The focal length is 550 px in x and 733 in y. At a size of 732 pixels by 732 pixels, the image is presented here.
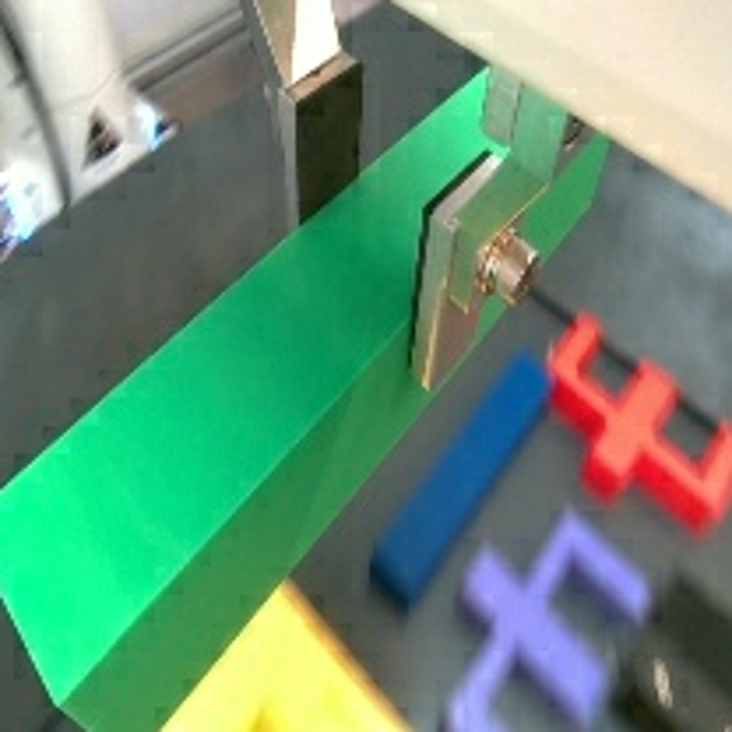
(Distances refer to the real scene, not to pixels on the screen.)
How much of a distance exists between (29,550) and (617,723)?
397 millimetres

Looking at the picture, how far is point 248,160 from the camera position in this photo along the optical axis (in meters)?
0.447

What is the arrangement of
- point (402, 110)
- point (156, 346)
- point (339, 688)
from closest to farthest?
point (339, 688) < point (156, 346) < point (402, 110)

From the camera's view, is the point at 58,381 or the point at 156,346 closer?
the point at 58,381

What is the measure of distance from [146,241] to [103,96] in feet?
0.503

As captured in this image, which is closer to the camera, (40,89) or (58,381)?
(58,381)

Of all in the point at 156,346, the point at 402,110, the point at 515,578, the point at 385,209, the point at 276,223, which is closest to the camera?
the point at 385,209

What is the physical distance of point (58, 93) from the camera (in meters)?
0.448

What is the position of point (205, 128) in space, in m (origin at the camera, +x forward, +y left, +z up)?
(0.426, 0.124, 0.137)

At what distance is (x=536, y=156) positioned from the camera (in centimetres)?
10.5

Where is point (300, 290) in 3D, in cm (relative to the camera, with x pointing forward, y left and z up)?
(13.2, 1.6, 1.3)

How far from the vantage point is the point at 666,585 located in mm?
397

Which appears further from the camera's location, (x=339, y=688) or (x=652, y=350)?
(x=652, y=350)

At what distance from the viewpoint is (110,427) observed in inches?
4.26

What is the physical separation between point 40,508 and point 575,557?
384mm

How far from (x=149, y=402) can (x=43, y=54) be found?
1.393 ft

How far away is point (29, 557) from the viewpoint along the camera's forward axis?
0.309 ft

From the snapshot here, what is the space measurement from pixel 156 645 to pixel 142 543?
15 mm

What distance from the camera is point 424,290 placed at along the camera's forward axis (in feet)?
0.389

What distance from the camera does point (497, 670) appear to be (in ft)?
1.177

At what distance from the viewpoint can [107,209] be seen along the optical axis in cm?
38.0

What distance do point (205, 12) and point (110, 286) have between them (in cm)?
65.9

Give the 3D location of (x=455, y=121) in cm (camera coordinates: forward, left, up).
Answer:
(17.1, -2.7, 5.6)
